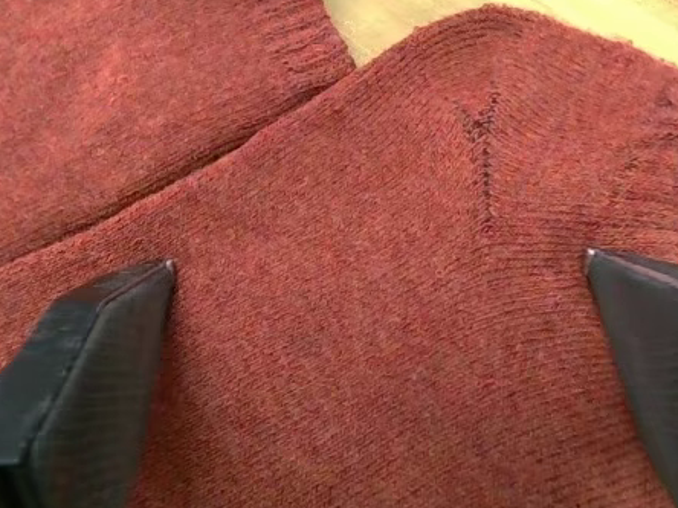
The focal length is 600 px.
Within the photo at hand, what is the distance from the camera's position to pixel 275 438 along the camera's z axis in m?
0.091

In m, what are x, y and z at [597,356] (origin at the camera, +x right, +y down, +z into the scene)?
(0.040, 0.016, 0.093)

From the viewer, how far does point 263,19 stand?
11.1cm

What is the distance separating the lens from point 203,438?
0.091 meters

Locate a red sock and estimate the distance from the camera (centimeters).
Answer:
(347, 308), 9.8 centimeters

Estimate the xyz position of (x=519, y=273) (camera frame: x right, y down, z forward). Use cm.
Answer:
(3.0, 0.3, 9.8)

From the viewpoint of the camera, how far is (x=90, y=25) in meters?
0.114

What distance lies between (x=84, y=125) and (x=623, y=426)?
0.342 feet

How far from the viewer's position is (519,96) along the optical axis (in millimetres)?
106

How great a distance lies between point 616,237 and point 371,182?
42mm

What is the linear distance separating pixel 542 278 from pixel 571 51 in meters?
0.045

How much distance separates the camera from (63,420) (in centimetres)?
6.3

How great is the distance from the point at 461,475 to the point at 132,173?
7.5 cm

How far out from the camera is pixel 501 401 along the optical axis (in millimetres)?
93

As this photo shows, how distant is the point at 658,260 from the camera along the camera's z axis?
0.322 ft
